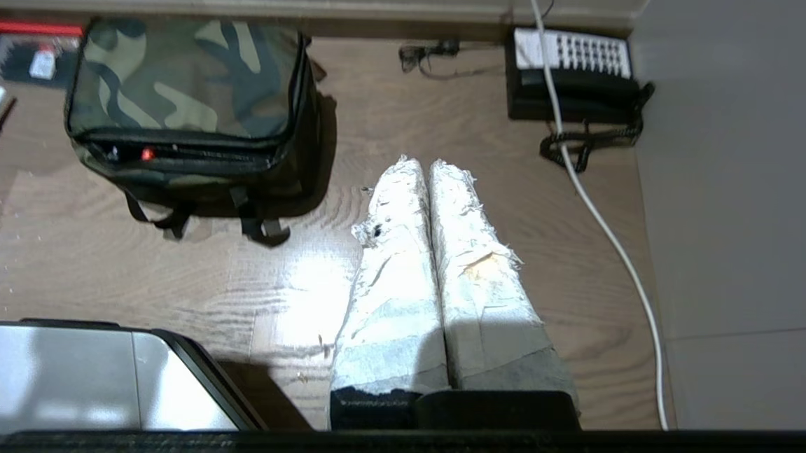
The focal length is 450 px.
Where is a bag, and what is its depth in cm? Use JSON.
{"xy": [192, 108], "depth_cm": 59.4}
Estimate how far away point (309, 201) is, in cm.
73.3
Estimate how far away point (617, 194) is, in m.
0.734
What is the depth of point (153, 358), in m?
0.411
